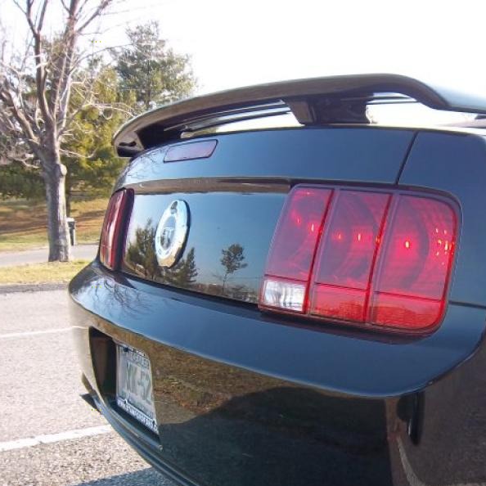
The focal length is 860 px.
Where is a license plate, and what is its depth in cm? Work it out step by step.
Location: (136, 386)
Endpoints: (127, 347), (155, 433)
Size in pixels = √((155 − 127)² + (433 − 347)²) = 90 px
True size ≈ 22.8 cm
Distance = focal length × true size / size in pixels = 860 × 22.8 / 90 = 217.9 cm
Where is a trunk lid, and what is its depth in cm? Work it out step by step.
Location: (241, 200)
Endpoints: (123, 253), (407, 130)
Size in pixels = √((407 − 123)² + (253 − 130)²) = 309 px
True size ≈ 68.3 cm
Distance = focal length × true size / size in pixels = 860 × 68.3 / 309 = 190.1 cm
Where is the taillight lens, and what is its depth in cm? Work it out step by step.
Location: (362, 258)
Endpoints: (268, 256), (451, 259)
Size in pixels = √((451 − 268)² + (259 − 256)²) = 183 px
True size ≈ 34.9 cm
Distance = focal length × true size / size in pixels = 860 × 34.9 / 183 = 164.0 cm
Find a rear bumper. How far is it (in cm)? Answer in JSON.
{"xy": [372, 441], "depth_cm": 154.9}
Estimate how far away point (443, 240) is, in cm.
159.1
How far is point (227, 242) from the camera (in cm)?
189.3
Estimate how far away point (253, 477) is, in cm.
175.9
